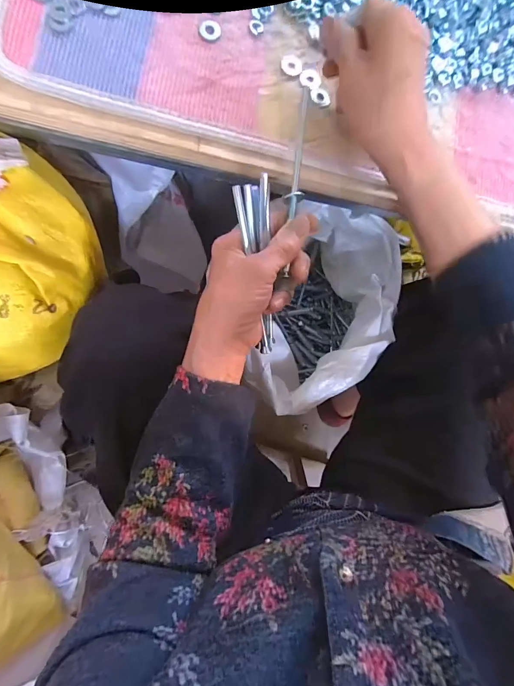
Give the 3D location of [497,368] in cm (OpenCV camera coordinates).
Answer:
(18.1, 1.9, 26.0)

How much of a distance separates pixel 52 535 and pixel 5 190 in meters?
0.391

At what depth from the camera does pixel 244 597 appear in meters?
0.230

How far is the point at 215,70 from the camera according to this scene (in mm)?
309

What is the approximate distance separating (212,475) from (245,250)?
0.185m

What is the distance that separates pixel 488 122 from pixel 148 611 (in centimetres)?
52.9

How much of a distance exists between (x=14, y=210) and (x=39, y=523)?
0.360 m

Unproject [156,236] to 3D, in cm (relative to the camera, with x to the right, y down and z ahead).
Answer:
(-16.1, -17.1, 55.3)

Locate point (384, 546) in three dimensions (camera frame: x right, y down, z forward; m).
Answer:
(0.093, 0.149, 0.252)

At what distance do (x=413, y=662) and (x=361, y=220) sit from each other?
425 millimetres

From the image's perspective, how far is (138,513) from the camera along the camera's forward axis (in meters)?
0.270

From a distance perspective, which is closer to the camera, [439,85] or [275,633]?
[275,633]

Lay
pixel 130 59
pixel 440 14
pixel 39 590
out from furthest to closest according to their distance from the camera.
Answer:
pixel 39 590 > pixel 440 14 > pixel 130 59

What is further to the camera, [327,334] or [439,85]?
[327,334]

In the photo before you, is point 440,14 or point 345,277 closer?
point 440,14

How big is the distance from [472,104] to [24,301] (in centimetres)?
49.5

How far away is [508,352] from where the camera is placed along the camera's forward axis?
0.251m

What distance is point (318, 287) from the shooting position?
677 mm

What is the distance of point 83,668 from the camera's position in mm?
203

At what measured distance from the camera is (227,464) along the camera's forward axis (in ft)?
0.985

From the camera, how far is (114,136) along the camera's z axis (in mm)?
303

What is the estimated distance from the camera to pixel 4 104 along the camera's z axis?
0.284 metres

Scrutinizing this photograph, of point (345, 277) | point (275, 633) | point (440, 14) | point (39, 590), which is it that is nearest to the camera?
point (275, 633)
